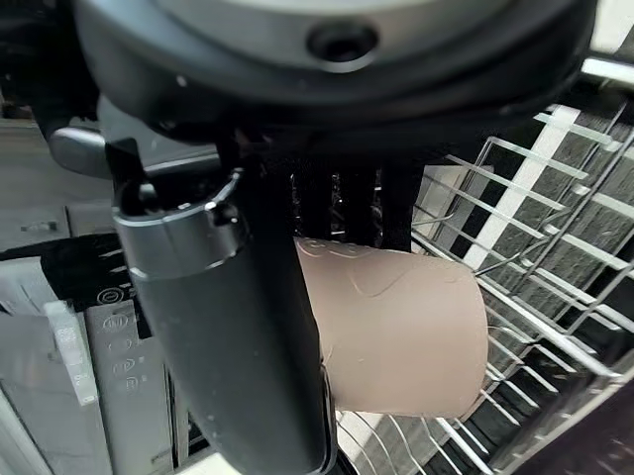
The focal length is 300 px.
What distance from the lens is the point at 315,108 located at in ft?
0.162

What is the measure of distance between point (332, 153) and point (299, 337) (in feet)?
0.148

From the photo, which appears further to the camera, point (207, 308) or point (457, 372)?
point (457, 372)

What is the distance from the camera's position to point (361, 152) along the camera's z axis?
69 mm

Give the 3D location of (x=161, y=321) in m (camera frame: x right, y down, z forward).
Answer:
(-0.034, 0.016, 0.065)

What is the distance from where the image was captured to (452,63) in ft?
0.154

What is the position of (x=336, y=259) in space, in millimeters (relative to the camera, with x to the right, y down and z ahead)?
(7, 4, 103)

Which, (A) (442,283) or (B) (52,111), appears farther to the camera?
(A) (442,283)

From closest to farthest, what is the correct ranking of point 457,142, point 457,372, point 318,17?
point 318,17 < point 457,142 < point 457,372

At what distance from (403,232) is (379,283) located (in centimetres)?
4.3

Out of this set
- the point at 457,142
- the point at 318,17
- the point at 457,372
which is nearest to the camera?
the point at 318,17

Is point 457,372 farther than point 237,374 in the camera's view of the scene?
Yes

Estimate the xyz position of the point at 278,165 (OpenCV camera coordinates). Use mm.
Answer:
(-9, -20, 72)

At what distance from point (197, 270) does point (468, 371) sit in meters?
0.097

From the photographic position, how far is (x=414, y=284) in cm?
10.3

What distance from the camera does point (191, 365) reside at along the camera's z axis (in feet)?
0.235

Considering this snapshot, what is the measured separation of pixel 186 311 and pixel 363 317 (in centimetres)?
5.6

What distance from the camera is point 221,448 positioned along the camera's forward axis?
0.279 feet

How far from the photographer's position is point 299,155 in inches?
2.70

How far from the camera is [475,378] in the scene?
10.6 cm

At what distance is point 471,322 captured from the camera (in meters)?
0.103

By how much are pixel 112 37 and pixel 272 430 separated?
8.9 cm

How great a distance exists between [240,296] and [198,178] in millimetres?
24
